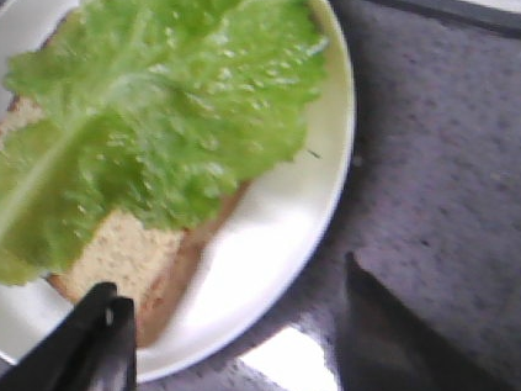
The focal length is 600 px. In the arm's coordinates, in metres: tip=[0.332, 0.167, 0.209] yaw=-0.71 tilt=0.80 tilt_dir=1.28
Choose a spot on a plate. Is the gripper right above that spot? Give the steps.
Plate: pixel (269, 238)
Going straight down, the gripper lands at: (347, 344)
Gap right in the picture ≈ -0.023 m
Gap up in the picture ≈ 0.036 m
Picture right, in the arm's axes = (cos(yaw), sin(yaw)) = (cos(-0.71), sin(-0.71)) = (0.758, -0.652)
Picture up, in the arm's axes = (-sin(yaw), cos(yaw)) = (0.652, 0.758)
Move = gap right × picture right + gap up × picture up = -0.023 × (0.758, -0.652) + 0.036 × (0.652, 0.758) = (0.006, 0.042) m
Goal = tip + move = (0.332, 0.167) + (0.006, 0.042) = (0.338, 0.209) m
Length of the move = √(0.006² + 0.042²) = 0.042 m
Lined up (within 0.02 m)? 0.042 ≥ 0.02, so no
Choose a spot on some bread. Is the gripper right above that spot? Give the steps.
Bread: pixel (152, 263)
Going straight down, the gripper lands at: (347, 344)
Gap right in the picture ≈ -0.060 m
Gap up in the picture ≈ 0.028 m
Picture right, in the arm's axes = (cos(yaw), sin(yaw)) = (cos(-0.71), sin(-0.71)) = (0.758, -0.652)
Picture up, in the arm's axes = (-sin(yaw), cos(yaw)) = (0.652, 0.758)
Move = gap right × picture right + gap up × picture up = -0.060 × (0.758, -0.652) + 0.028 × (0.652, 0.758) = (-0.027, 0.060) m
Goal = tip + move = (0.332, 0.167) + (-0.027, 0.060) = (0.305, 0.227) m
Length of the move = √((-0.027)² + 0.060²) = 0.066 m
Lined up (within 0.02 m)? 0.066 ≥ 0.02, so no
